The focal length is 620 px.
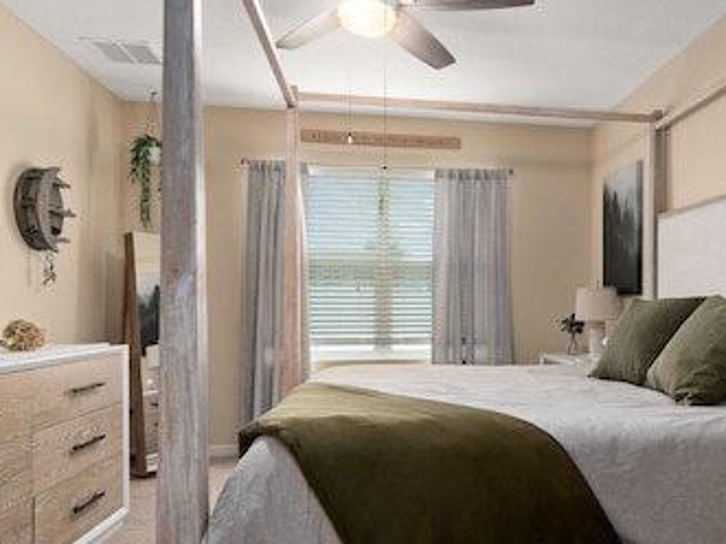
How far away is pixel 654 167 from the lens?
351cm

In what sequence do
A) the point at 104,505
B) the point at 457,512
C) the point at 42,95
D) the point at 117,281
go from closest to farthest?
the point at 457,512
the point at 104,505
the point at 42,95
the point at 117,281

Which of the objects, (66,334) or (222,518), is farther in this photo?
(66,334)

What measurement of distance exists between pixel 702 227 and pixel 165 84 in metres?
2.60

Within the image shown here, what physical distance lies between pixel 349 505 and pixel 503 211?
365cm

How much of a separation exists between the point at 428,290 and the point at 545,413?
3.11 meters

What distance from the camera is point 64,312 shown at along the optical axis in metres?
4.16

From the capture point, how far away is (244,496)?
149 cm

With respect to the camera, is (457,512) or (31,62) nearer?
(457,512)

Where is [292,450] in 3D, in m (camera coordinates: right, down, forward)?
(-0.16, 0.43, 1.54)

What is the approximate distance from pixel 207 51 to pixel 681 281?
3.00 meters

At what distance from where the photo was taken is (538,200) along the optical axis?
485cm

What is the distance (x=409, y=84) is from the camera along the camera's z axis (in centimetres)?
419

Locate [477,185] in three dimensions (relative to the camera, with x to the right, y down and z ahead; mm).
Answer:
(908, -666, 4802)

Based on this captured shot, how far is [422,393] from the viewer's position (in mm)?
2342

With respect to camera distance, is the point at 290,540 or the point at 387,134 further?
the point at 387,134

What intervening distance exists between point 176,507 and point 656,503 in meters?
1.17

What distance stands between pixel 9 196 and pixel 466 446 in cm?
302

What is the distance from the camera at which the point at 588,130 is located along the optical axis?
4.85m

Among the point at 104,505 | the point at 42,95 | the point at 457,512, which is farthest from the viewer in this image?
the point at 42,95

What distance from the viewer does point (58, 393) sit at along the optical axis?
293cm

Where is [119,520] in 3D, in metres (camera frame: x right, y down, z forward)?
(-1.20, 1.28, 3.40)

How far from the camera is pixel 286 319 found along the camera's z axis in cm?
364
